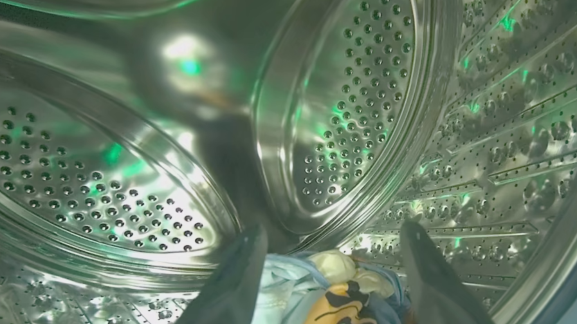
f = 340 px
dist the surface at 461,23 to the surface at 216,6 (m)? Format: JSON
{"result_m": 0.223}
Between the surface at 232,144 and the surface at 500,141, what's closest to the camera? Format: JSON
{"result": "surface at 500,141"}
Are the camera and the surface at 310,166 separated by more than 0.7 meters? Format: JSON
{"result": false}
I'd like the distance from the camera to the surface at 481,48. [m] Format: JSON
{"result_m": 0.283}
How far is the surface at 527,204 from where the picture was taken (m)? Format: JSON
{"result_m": 0.238}
